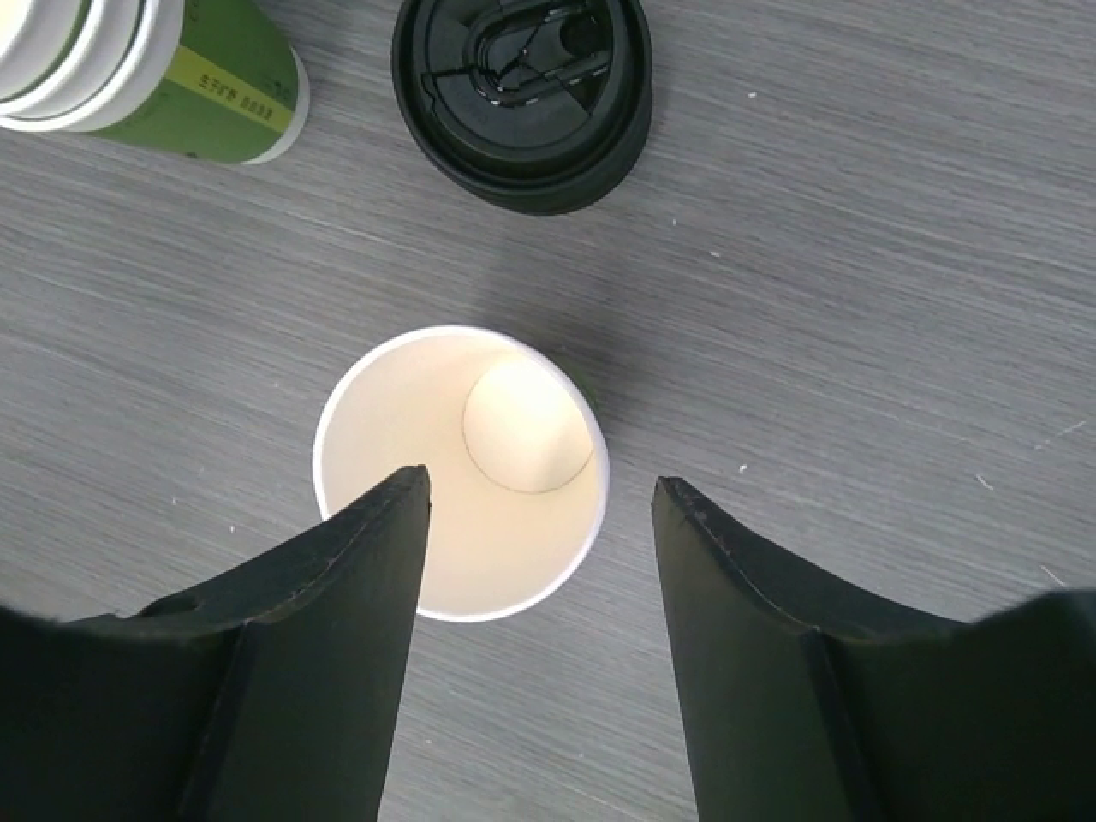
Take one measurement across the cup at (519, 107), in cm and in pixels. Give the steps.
Real size: about 8.8 cm
Edges: (399, 107), (651, 107)
Size in the image = 651 - 399 = 252 px
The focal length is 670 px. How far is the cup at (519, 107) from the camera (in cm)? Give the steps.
Distance from the camera = focal length * real size / size in the image = 670 * 8.8 / 252 = 23.4 cm
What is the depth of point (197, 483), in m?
0.34
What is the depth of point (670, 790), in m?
0.31
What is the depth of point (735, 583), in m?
0.09
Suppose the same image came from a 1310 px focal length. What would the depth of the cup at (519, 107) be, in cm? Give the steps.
Distance from the camera = focal length * real size / size in the image = 1310 * 8.8 / 252 = 45.7 cm
